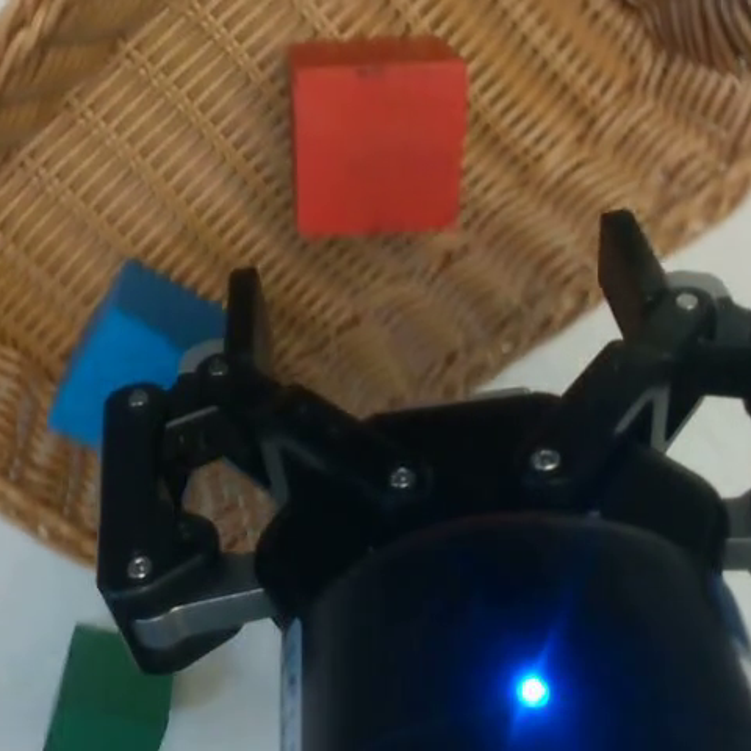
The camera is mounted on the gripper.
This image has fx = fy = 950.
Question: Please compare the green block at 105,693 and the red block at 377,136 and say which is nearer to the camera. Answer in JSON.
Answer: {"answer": "red block"}

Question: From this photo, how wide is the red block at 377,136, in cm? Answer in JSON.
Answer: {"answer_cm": 5.0}

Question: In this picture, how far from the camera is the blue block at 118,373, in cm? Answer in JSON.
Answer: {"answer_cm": 30.7}

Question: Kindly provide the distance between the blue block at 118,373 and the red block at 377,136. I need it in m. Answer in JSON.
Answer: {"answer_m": 0.110}

